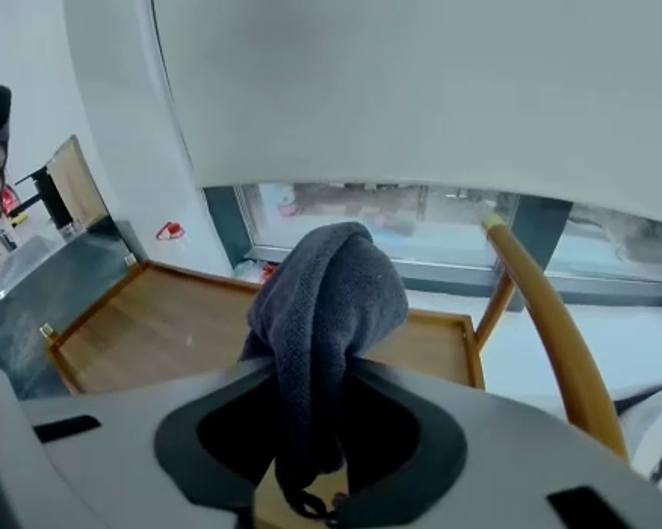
**Question:** What's the z-distance of the spot at pixel (499,310) from the camera (centimetres)? Round it.
**Answer:** It's roughly 22 cm from the lens.

**Question:** In terms of distance from the camera, by what margin does the spot at pixel (446,262) exceed the spot at pixel (163,71) (centimetres)? Round it.
**Answer:** 32 cm behind.

**Question:** I'd like the distance from the camera to the spot at pixel (384,148). [centimetres] Round it.
**Answer:** Its depth is about 38 cm.

**Question:** Give me the range from the camera to the spot at pixel (228,280). [centimetres] Round it.
**Answer:** Depth: 38 cm.

**Question:** Report the depth value at the spot at pixel (399,163). [centimetres] Round it.
**Answer:** Maybe 39 cm.

